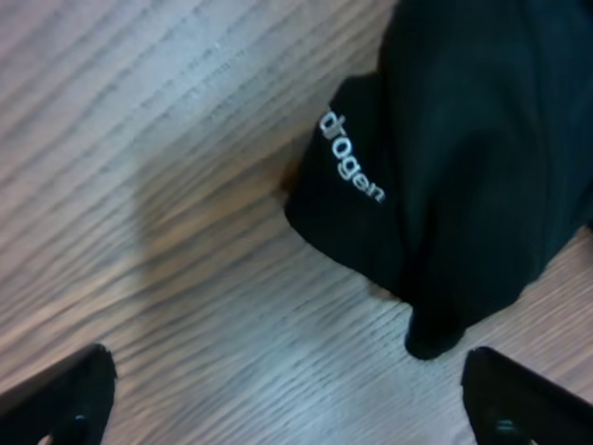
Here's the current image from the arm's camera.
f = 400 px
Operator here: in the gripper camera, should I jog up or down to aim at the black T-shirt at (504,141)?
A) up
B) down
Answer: A
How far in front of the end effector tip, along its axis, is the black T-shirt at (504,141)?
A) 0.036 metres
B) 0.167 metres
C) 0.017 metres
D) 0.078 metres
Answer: D
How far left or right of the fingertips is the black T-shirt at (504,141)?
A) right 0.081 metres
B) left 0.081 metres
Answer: A
